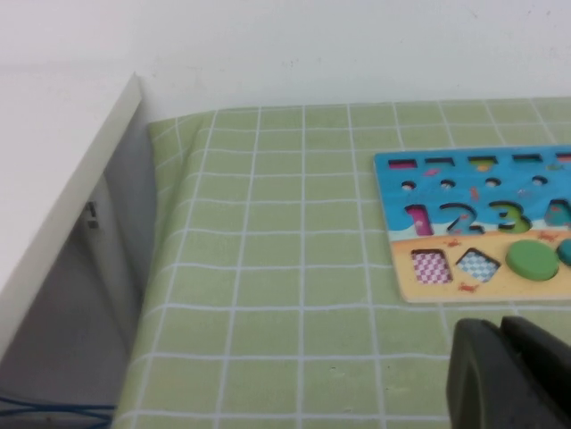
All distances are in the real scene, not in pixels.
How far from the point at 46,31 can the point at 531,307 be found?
53.0 cm

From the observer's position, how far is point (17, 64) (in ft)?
1.96

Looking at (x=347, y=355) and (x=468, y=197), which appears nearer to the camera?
(x=347, y=355)

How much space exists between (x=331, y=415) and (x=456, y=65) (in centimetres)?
41.4

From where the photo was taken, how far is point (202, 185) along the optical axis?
1.618 feet

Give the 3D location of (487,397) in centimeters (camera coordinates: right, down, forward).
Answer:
(3.0, 2.6, 8.2)

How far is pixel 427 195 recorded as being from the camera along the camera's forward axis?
462mm

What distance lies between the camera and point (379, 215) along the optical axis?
448 mm

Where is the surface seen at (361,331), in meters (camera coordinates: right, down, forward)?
(0.049, 0.073, 0.358)

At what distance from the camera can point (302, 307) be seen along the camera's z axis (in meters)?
0.38

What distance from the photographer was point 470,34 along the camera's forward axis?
0.56 m

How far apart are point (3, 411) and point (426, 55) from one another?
0.71 m

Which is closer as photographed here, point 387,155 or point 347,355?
point 347,355

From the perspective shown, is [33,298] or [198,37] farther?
[198,37]

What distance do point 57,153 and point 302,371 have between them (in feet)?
0.95

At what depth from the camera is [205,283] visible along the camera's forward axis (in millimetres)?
396

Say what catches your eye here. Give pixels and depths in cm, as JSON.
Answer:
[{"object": "white shelf", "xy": [62, 197], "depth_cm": 42.6}]

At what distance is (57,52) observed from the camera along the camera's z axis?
0.59m
